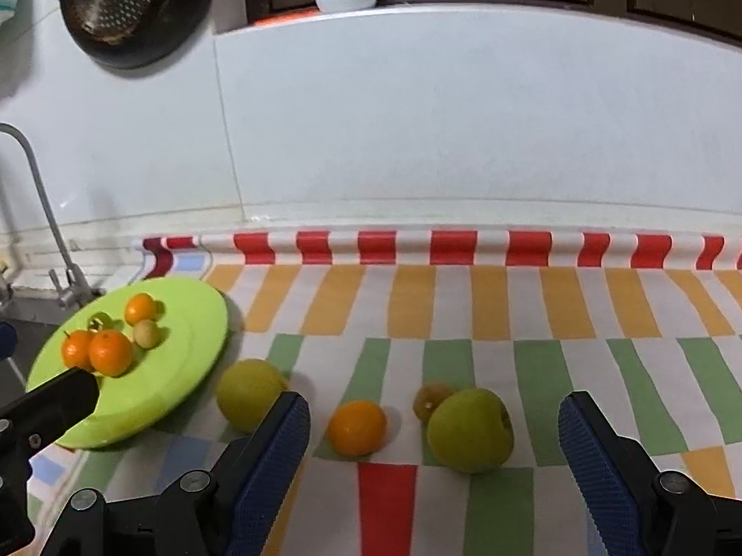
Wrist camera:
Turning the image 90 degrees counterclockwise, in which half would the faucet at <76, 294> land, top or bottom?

Bottom.

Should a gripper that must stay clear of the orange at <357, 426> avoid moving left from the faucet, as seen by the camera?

No.

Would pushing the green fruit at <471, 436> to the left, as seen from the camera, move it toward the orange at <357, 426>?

Yes.

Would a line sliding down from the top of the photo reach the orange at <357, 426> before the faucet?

No.

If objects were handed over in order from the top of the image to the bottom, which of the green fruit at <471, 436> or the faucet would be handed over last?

The green fruit.

